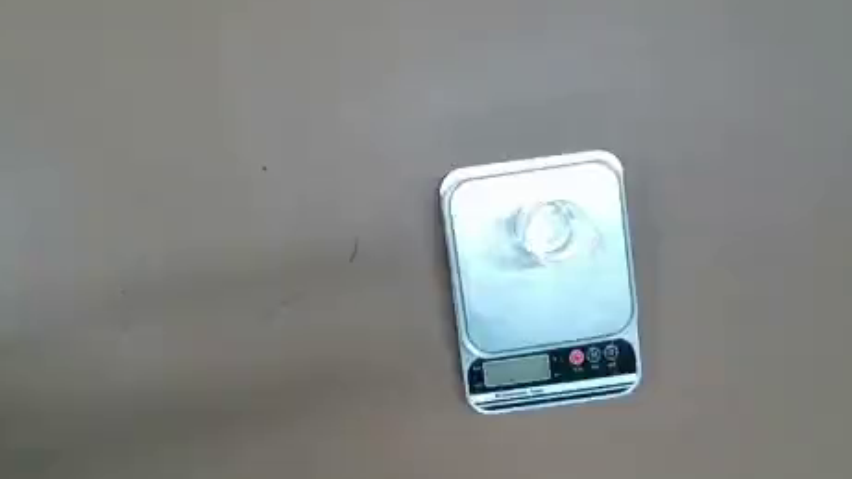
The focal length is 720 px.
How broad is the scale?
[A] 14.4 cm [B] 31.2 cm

A

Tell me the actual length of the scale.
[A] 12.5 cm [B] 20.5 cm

B

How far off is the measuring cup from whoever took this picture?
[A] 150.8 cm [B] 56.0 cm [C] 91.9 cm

B

